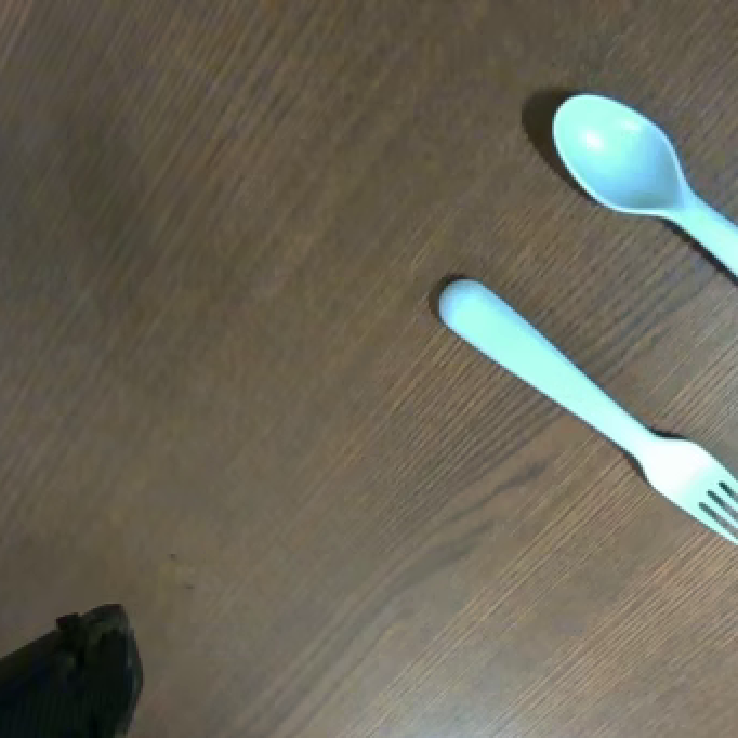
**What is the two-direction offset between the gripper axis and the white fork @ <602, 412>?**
Right 51 mm and down 59 mm

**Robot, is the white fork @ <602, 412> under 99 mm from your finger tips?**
Nope

